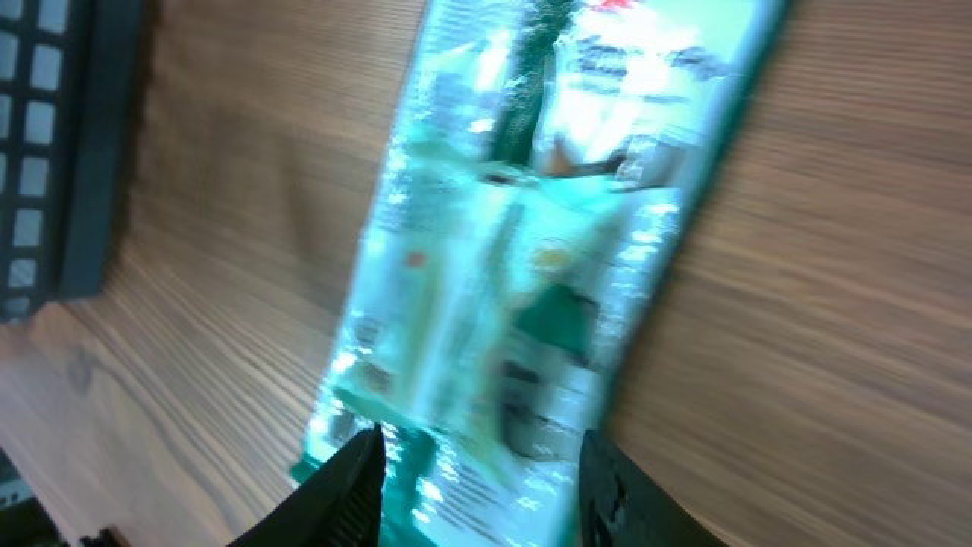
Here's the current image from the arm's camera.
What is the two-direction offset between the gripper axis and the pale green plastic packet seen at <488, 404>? right: 2 mm, down: 55 mm
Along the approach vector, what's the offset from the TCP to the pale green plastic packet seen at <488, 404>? 81 mm
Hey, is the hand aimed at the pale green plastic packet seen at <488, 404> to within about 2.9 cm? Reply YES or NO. NO
